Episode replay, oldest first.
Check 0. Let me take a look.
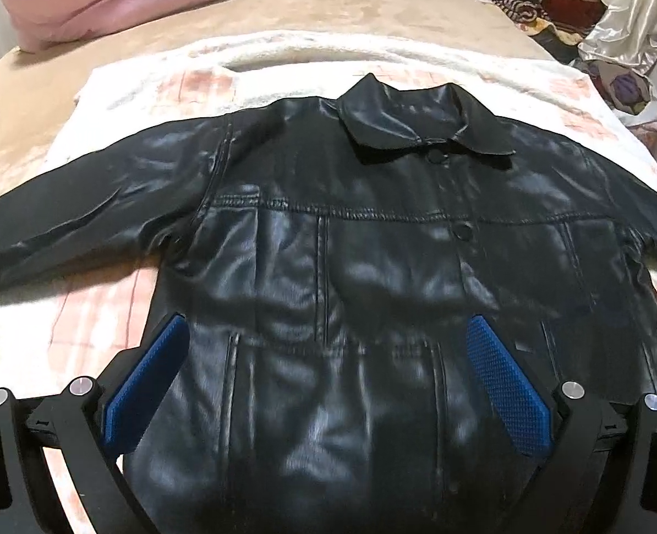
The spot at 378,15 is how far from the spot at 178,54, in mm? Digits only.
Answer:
509
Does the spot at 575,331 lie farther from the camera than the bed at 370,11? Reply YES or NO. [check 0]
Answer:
NO.
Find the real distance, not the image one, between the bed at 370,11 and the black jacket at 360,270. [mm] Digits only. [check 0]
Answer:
766
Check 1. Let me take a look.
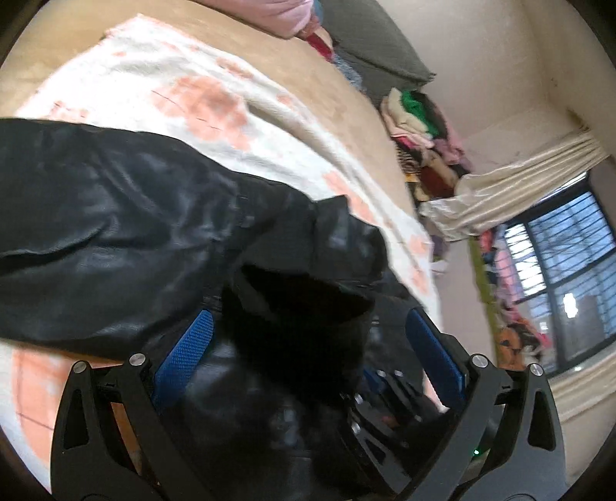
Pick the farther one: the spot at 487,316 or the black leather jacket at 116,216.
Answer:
spot at 487,316
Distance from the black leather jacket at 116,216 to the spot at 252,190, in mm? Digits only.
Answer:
128
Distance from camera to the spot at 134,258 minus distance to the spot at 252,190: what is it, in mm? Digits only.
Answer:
-99
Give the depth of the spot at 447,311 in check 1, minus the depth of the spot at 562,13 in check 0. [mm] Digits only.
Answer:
613
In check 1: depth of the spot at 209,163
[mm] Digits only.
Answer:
188
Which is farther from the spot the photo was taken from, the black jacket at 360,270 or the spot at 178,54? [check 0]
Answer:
spot at 178,54
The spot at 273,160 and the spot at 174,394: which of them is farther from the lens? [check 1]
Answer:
spot at 273,160
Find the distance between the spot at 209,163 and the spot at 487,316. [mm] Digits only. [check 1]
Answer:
1998
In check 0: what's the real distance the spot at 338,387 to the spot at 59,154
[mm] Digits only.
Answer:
419
